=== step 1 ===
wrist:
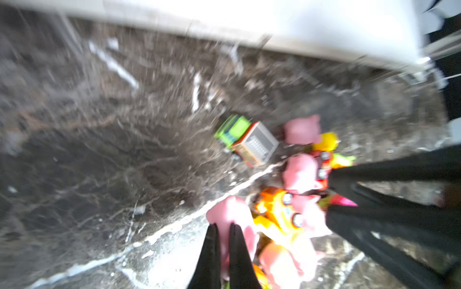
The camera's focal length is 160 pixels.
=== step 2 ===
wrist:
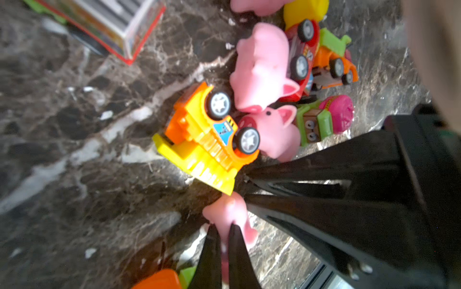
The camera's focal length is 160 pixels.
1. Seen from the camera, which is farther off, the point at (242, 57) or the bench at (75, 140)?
The point at (242, 57) is deeper.
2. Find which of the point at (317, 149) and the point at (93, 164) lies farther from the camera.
The point at (317, 149) is further away.
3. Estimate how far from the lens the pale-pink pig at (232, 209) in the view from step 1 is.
Its depth is about 9.1 cm.
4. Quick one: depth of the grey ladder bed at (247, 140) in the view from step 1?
It's about 14.4 cm away.
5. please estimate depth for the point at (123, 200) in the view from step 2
About 8.2 cm.
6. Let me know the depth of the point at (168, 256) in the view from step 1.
Depth: 14.1 cm.
